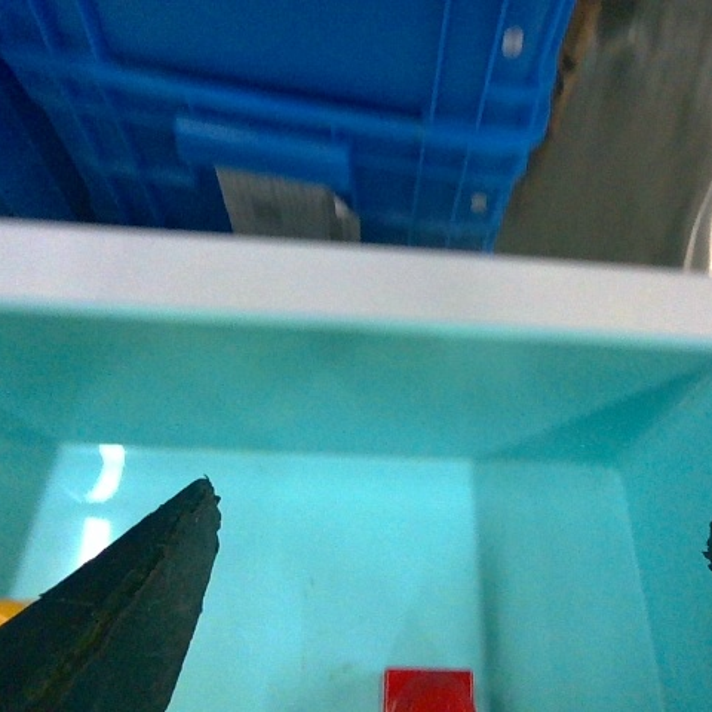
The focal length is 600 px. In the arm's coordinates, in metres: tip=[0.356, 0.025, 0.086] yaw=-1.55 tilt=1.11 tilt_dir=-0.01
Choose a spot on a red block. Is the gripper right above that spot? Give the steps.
Red block: pixel (423, 689)
Going straight down, the gripper lands at: (400, 650)
Gap right in the image ≈ 0.008 m
Gap up in the image ≈ -0.016 m
Image right, in the arm's axes = (cos(yaw), sin(yaw)) = (cos(-1.55), sin(-1.55)) = (0.021, -1.000)
Image up, in the arm's axes = (-sin(yaw), cos(yaw)) = (1.000, 0.021)
Move = gap right * image right + gap up * image up = 0.008 * (0.021, -1.000) + (-0.016) * (1.000, 0.021) = (-0.016, -0.008) m
Goal = tip + move = (0.356, 0.025) + (-0.016, -0.008) = (0.340, 0.017) m
Length of the move = sqrt((-0.016)^2 + (-0.008)^2) = 0.018 m
Lined up (within 0.02 m)? 0.018 < 0.02, so yes
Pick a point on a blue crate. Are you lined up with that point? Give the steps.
Blue crate: pixel (146, 134)
Going straight down, the gripper lands at: (400, 650)
Gap right in the image ≈ -0.166 m
Gap up in the image ≈ 0.275 m
Image right, in the arm's axes = (cos(yaw), sin(yaw)) = (cos(-1.55), sin(-1.55)) = (0.021, -1.000)
Image up, in the arm's axes = (-sin(yaw), cos(yaw)) = (1.000, 0.021)
Move = gap right * image right + gap up * image up = -0.166 * (0.021, -1.000) + 0.275 * (1.000, 0.021) = (0.272, 0.172) m
Goal = tip + move = (0.356, 0.025) + (0.272, 0.172) = (0.628, 0.197) m
Length of the move = sqrt(0.272^2 + 0.172^2) = 0.322 m
Lined up (within 0.02 m)? 0.322 >= 0.02, so no
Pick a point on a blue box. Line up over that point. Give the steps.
Blue box: pixel (485, 500)
Going straight down, the gripper lands at: (400, 650)
Gap right in the image ≈ 0.037 m
Gap up in the image ≈ 0.064 m
Image right, in the arm's axes = (cos(yaw), sin(yaw)) = (cos(-1.55), sin(-1.55)) = (0.021, -1.000)
Image up, in the arm's axes = (-sin(yaw), cos(yaw)) = (1.000, 0.021)
Move = gap right * image right + gap up * image up = 0.037 * (0.021, -1.000) + 0.064 * (1.000, 0.021) = (0.065, -0.036) m
Goal = tip + move = (0.356, 0.025) + (0.065, -0.036) = (0.421, -0.011) m
Length of the move = sqrt(0.065^2 + (-0.036)^2) = 0.074 m
Lined up before the move (within 0.02 m)? 0.074 >= 0.02, so no
